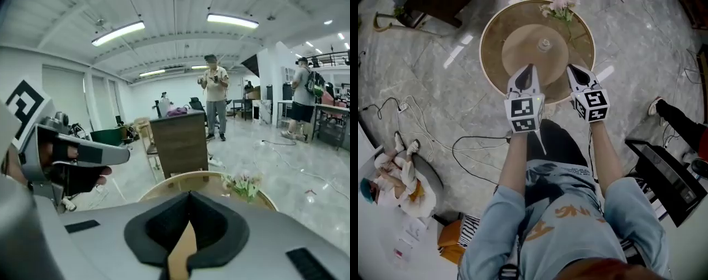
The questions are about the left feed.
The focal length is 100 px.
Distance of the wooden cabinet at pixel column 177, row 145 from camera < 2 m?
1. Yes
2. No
1.
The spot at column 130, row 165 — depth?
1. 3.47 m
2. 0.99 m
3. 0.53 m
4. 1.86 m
4.
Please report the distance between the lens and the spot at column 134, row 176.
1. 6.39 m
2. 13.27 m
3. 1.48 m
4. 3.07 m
3.
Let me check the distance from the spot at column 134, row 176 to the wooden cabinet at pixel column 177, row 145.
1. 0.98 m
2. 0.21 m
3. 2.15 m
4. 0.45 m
1.
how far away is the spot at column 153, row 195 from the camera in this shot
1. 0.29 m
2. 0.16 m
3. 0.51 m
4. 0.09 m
3.
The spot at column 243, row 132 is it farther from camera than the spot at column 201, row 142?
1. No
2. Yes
2.
